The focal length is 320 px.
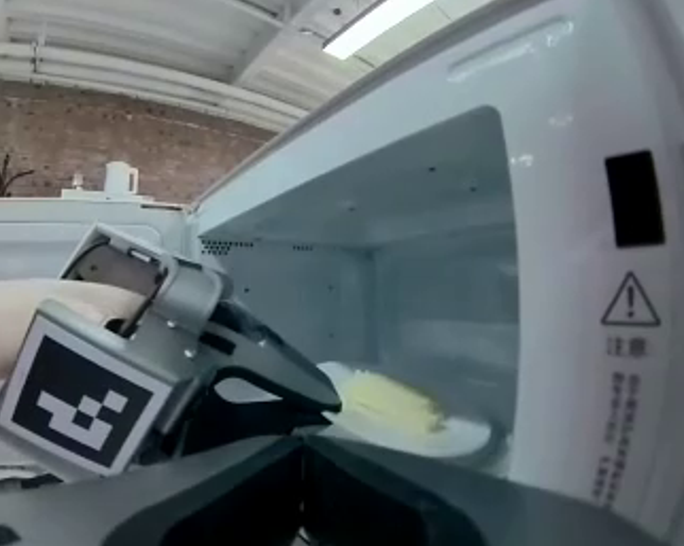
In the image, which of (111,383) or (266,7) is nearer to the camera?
(111,383)

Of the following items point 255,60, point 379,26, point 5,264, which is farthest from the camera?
point 255,60

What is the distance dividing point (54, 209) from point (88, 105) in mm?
2456

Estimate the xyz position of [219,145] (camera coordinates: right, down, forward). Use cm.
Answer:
(-98.3, -105.6, 240.0)

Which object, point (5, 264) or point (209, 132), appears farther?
point (209, 132)

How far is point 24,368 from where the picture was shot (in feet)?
0.258

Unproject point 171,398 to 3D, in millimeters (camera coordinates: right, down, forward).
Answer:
(-64, 48, 105)

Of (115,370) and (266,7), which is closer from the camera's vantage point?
(115,370)

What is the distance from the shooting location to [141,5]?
1.434 meters

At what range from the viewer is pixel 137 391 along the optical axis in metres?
0.099

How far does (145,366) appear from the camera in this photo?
0.101 meters

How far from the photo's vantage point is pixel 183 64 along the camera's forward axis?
2088 mm

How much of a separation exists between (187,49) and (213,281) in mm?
2678

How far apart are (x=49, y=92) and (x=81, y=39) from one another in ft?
1.477

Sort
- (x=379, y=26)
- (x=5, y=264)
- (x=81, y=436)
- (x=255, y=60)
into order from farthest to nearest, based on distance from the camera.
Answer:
(x=255, y=60)
(x=379, y=26)
(x=5, y=264)
(x=81, y=436)

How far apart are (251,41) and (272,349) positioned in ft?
8.530

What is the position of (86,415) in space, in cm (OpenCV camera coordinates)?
(-9.3, 5.3, 9.0)

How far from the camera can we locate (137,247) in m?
0.149

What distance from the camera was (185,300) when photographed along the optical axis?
129 mm

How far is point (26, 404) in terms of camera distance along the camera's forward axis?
0.079 metres

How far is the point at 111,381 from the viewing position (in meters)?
0.094

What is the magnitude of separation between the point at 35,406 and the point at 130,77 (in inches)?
96.95

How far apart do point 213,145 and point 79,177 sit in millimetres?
1174
